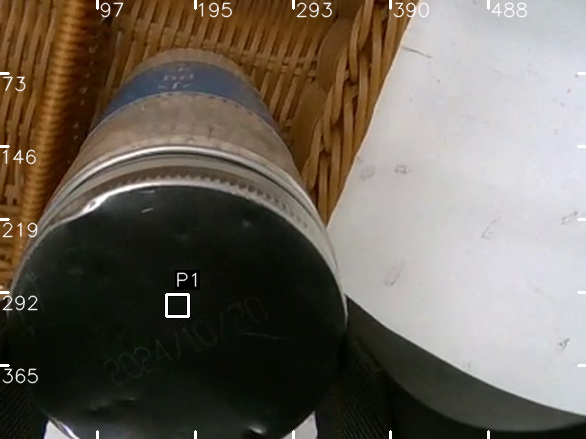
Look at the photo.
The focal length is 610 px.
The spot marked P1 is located five centimetres from the end effector's fingertips.
